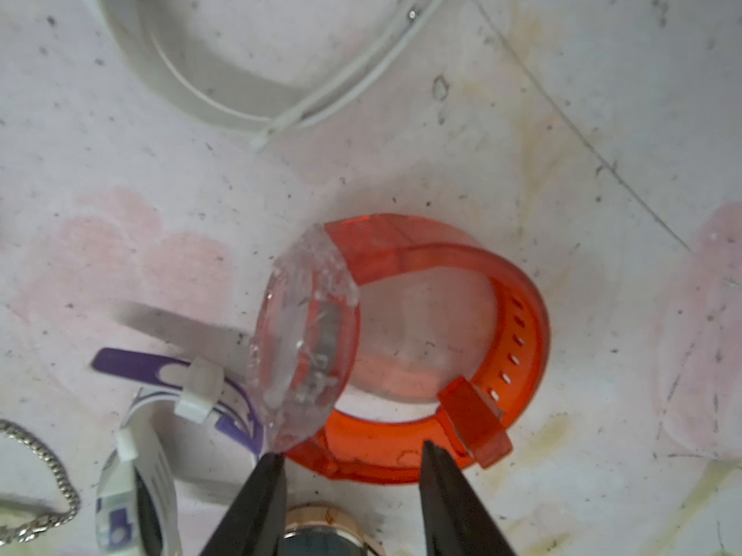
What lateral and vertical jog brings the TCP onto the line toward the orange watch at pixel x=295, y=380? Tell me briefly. About 11mm to the left and 34mm up.
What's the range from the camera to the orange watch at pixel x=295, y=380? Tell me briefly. I'd estimate 75mm.
